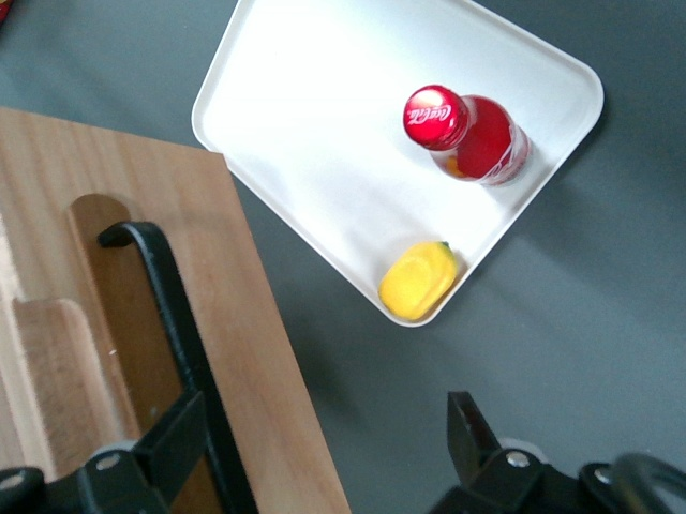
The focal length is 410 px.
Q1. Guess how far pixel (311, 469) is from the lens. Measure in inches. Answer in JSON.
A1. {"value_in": 9.3}

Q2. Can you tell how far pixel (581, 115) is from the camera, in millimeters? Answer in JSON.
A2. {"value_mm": 333}

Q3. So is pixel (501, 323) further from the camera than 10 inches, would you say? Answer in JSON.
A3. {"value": true}

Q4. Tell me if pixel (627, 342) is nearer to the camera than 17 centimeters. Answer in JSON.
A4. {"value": false}

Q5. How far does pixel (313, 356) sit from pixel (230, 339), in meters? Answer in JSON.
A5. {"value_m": 0.265}

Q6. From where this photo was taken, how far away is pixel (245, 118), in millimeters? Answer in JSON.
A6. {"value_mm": 487}

